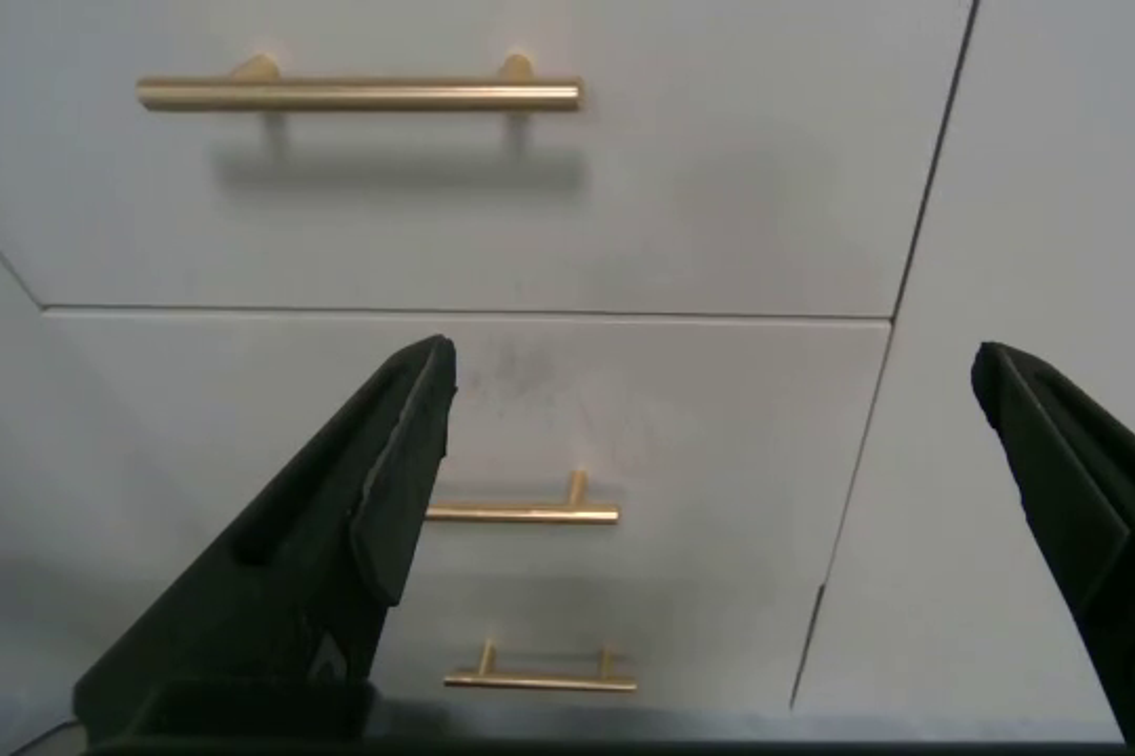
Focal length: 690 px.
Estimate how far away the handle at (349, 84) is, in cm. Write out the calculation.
True size ≈ 13.5 cm
Edge pixels: (137, 84), (581, 84)
Size in pixels = 581 - 137 = 444 px
Depth = focal length × true size / size in pixels = 690 × 13.5 / 444 = 21.0 cm
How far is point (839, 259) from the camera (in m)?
0.288
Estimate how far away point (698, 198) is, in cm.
26.9
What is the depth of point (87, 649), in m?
0.589
